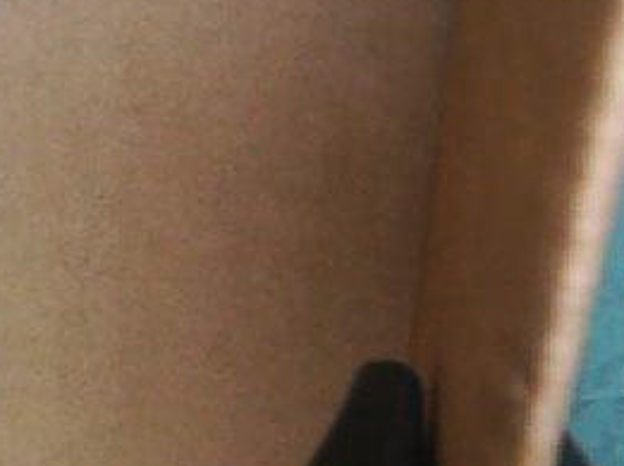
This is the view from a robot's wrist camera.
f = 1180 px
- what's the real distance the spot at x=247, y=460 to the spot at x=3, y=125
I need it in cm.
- 6.8 centimeters
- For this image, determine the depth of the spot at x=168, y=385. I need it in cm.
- 20.2 centimeters
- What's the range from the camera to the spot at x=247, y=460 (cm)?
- 20.3 centimeters
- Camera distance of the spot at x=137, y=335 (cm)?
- 20.0 centimeters
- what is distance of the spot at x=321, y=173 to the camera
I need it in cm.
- 19.0 centimeters
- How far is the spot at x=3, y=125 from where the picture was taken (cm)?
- 19.4 centimeters
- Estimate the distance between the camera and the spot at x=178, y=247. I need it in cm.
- 19.6 centimeters
